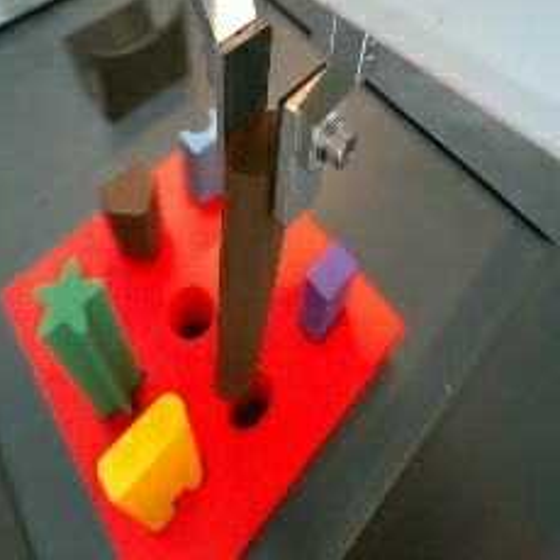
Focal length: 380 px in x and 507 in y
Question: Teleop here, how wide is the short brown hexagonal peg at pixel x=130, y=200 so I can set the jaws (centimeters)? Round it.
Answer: I'd estimate 3 centimeters.

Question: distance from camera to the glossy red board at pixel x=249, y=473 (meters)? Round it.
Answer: Depth: 0.25 meters.

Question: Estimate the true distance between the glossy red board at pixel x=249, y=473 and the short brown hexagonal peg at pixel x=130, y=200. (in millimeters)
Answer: Somewhere around 166 millimeters.

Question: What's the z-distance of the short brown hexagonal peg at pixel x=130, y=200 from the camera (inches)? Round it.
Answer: Maybe 11 inches.

